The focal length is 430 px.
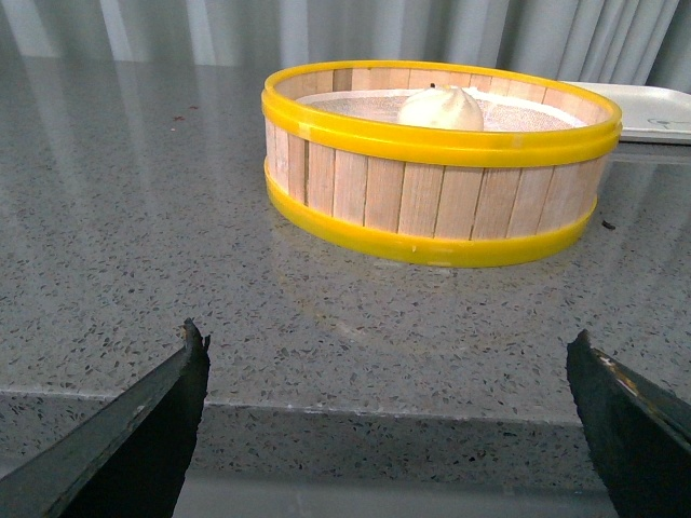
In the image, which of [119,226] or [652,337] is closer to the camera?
[652,337]

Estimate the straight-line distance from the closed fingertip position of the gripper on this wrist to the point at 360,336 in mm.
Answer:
70

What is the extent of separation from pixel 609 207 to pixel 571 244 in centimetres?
7.6

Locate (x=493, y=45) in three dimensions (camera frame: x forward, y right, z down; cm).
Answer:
(68.8, 23.9, -35.3)

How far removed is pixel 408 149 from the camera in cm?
18.5

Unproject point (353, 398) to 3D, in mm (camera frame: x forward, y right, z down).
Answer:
(145, 3, 45)

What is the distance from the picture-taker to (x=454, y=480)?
155 millimetres

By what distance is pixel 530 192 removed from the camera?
0.652 feet

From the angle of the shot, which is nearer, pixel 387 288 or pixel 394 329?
pixel 394 329

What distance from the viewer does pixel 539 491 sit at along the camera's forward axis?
0.516 feet

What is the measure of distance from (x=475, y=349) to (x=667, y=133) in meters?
0.42

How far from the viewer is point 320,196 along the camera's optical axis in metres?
0.22

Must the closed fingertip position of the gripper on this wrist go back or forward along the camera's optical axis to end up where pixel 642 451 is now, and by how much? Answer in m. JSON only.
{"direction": "back", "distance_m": 0.024}

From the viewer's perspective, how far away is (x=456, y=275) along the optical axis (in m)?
0.21

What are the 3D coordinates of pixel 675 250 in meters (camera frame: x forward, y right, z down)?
(0.242, 0.188, -0.008)

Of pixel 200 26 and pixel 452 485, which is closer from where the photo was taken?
pixel 452 485

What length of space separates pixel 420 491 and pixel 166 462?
0.11 meters

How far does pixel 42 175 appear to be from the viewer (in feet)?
0.97

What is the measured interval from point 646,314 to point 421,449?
0.12 meters

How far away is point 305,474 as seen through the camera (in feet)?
0.51

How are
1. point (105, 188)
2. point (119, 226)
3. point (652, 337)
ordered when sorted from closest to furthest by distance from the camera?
point (652, 337), point (119, 226), point (105, 188)

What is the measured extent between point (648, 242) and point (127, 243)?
0.957ft

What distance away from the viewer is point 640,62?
2.248 feet

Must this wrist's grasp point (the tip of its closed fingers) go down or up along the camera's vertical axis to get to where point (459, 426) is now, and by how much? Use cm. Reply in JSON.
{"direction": "down", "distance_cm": 3.2}

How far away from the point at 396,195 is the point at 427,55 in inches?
24.22

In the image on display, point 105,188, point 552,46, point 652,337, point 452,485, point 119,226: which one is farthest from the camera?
point 552,46

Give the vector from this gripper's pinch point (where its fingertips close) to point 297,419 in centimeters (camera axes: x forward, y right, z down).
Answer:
(4.1, -2.5, 3.0)
